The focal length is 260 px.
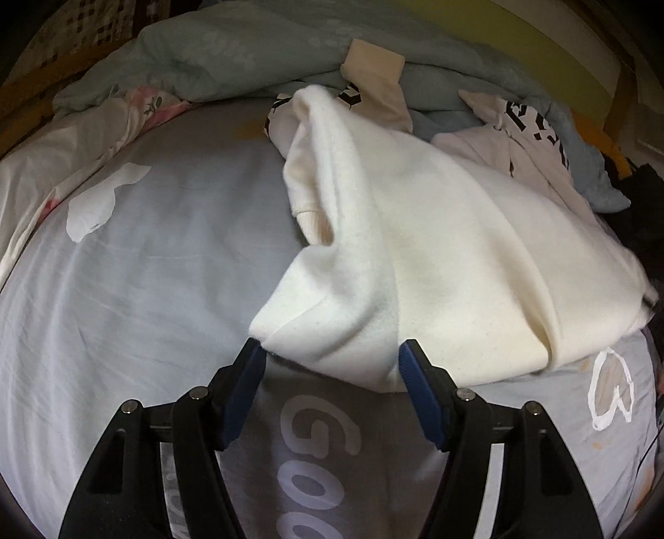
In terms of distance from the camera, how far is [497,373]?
10.9 cm

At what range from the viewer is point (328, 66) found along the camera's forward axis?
0.336 meters

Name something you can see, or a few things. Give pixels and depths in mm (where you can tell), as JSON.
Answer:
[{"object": "light blue blanket", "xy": [249, 50]}, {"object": "cream sweatshirt", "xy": [436, 249], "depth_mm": 127}, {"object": "grey-blue sheet", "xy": [145, 290], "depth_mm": 126}]

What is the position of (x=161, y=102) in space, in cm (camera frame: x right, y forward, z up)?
(-30.4, 30.2, 31.8)

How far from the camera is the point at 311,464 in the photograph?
0.086 metres

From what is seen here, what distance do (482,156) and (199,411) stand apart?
0.370m

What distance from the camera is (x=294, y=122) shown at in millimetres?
249

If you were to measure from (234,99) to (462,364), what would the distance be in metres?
0.564

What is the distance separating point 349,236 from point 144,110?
457mm

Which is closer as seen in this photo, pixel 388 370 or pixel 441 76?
pixel 388 370

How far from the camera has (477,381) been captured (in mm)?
110

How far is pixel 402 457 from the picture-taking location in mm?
91

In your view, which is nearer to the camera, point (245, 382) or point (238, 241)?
point (245, 382)

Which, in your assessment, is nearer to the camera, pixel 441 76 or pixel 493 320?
pixel 493 320

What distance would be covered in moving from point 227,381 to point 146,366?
6.0cm

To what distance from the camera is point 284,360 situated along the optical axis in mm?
117

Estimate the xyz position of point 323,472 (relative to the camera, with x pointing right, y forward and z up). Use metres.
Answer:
(-0.002, 0.085, -0.081)

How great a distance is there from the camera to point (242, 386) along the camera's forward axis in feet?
0.271
